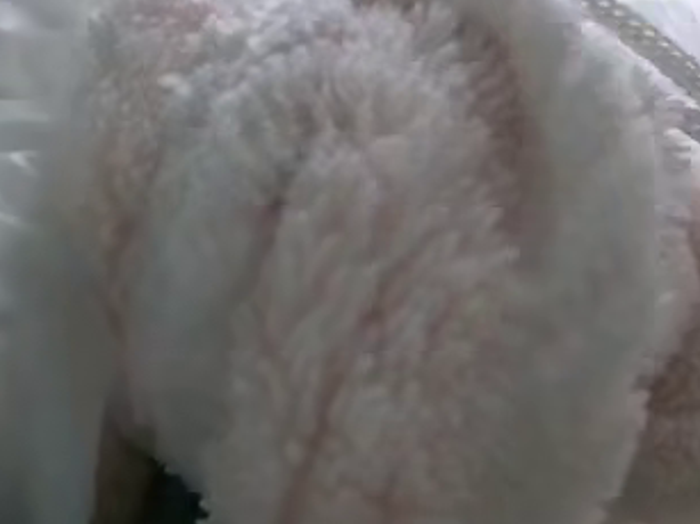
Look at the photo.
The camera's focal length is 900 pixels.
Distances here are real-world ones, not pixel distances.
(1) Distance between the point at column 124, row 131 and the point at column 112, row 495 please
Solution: 2.6 centimetres
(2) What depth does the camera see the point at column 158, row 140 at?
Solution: 6.2 centimetres
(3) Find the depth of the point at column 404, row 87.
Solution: 6.0 centimetres
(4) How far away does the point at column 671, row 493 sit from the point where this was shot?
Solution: 7.0 centimetres
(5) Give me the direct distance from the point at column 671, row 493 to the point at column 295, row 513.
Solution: 3.0 centimetres
